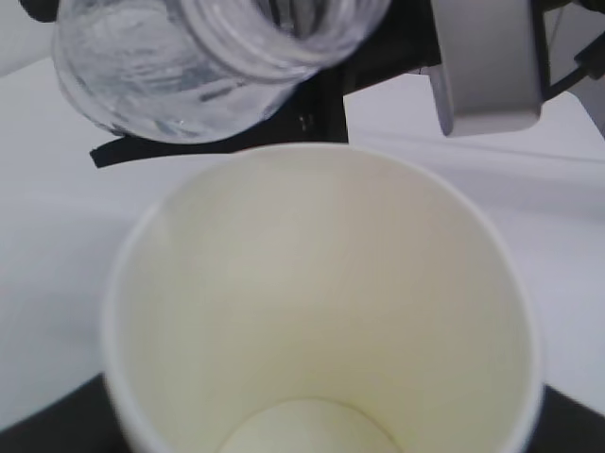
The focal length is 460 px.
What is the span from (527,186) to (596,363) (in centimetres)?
14.5

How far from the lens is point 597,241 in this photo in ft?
0.88

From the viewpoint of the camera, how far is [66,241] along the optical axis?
265 millimetres

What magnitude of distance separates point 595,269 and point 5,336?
290 mm

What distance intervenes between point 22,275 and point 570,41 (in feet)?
6.06

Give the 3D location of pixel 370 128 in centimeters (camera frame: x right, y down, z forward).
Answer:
(5.6, -6.9, 38.9)

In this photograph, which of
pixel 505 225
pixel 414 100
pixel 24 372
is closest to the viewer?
pixel 24 372

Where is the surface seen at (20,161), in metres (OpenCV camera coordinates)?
(-0.203, -0.035, 0.337)

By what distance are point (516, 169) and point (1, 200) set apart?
1.133 feet

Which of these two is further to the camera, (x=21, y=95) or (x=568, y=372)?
(x=21, y=95)

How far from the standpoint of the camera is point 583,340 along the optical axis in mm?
209

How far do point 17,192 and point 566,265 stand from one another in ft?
1.09

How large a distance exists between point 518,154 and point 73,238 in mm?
310

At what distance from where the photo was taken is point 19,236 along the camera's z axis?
0.877 feet

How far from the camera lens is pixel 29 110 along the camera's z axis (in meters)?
0.41

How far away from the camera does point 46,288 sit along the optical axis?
234mm

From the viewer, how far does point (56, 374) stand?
0.634 ft

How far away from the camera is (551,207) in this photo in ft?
0.97

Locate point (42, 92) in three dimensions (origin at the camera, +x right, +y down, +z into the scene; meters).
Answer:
(-0.248, -0.113, 0.446)

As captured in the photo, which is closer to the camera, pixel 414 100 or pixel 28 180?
pixel 28 180

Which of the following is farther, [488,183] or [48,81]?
[48,81]

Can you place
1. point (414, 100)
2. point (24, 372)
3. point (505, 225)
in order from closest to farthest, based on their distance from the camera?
point (24, 372) → point (505, 225) → point (414, 100)

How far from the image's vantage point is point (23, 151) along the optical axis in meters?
0.35
